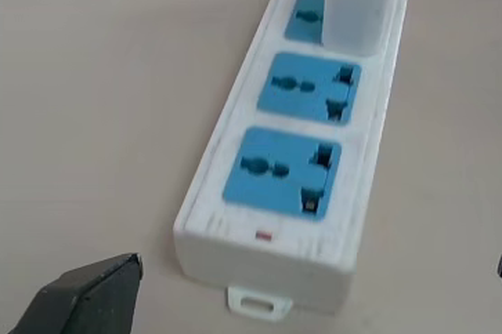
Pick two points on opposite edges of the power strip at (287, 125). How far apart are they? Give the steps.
Real span ≈ 5.4 cm
Edge pixels: (223, 111), (378, 145)
Span in pixels = √((378 - 223)² + (145 - 111)²) = 159 px
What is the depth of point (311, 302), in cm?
18.1
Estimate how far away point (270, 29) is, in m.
0.211
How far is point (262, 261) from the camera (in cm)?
16.6
